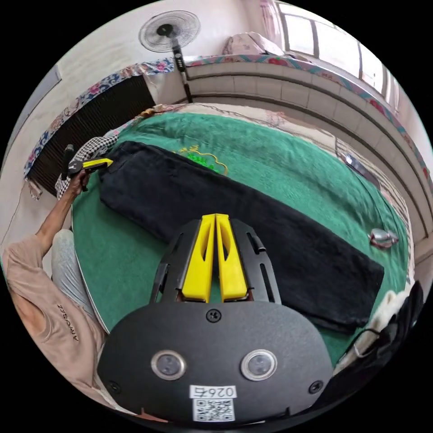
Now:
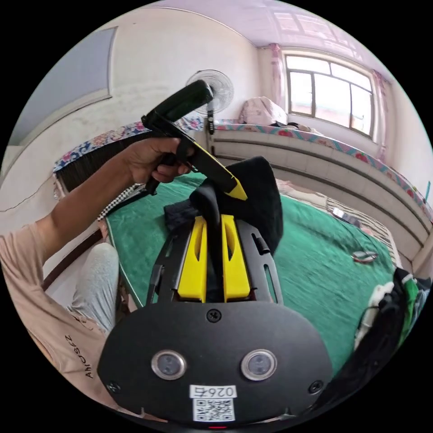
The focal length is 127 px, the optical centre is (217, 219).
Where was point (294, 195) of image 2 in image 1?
[288, 129]
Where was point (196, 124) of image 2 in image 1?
[165, 66]
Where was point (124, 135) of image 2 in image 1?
[79, 106]
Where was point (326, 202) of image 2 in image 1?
[336, 144]
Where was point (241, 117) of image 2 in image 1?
[225, 52]
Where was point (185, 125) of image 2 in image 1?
[149, 70]
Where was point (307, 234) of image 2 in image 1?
[304, 189]
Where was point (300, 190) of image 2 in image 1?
[297, 123]
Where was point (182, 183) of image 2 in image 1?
[142, 133]
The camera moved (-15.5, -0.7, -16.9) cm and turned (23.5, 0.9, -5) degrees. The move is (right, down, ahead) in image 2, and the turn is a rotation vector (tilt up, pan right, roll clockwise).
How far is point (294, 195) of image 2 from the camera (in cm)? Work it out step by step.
In image 1: (288, 129)
Lens distortion: too large to triangulate
Depth by eye ~ 63.7 cm
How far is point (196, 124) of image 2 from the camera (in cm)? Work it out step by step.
In image 1: (165, 66)
Lens distortion: too large to triangulate
Depth by eye ~ 132.5 cm
